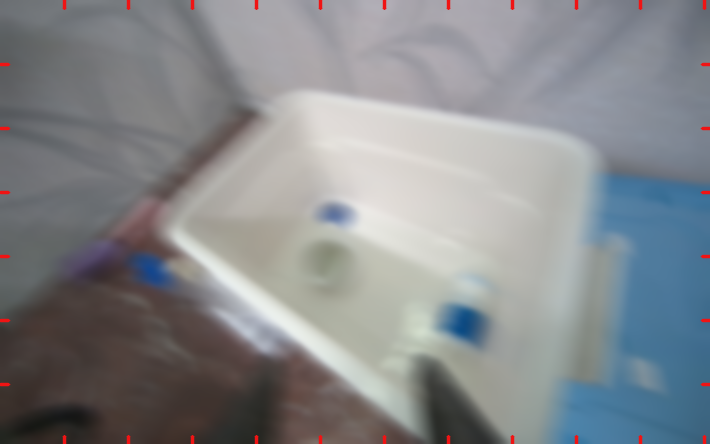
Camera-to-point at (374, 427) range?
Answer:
266 millimetres
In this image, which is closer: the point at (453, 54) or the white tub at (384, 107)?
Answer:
the white tub at (384, 107)
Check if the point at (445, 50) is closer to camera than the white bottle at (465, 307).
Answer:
no
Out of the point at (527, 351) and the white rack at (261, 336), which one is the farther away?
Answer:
the white rack at (261, 336)
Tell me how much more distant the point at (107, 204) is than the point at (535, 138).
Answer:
381 millimetres
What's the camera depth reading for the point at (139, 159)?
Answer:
613 millimetres
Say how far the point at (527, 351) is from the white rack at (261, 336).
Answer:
261 millimetres
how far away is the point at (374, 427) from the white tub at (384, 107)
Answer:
323 millimetres
